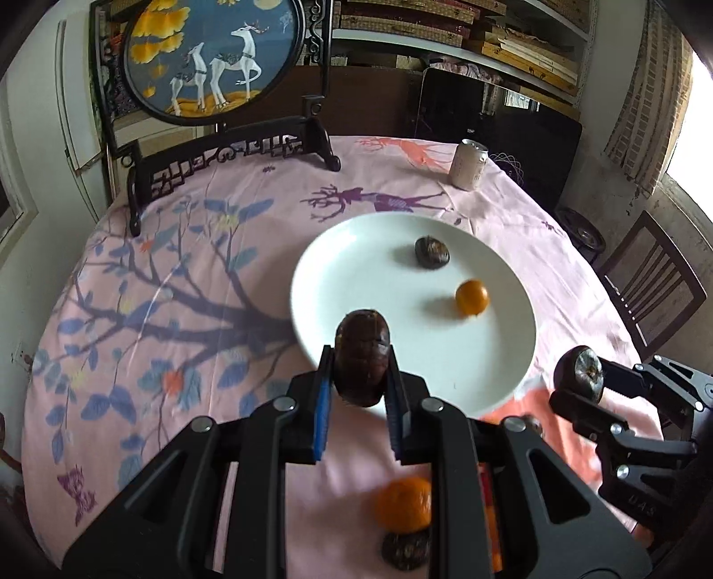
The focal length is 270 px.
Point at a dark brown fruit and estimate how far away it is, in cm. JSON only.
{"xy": [362, 340], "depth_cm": 10.2}
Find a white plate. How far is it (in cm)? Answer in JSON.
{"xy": [471, 362], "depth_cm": 24.1}
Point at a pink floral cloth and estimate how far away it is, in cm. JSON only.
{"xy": [169, 326], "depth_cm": 23.8}
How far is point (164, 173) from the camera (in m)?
0.360
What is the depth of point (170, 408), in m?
0.184
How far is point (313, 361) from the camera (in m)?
0.199
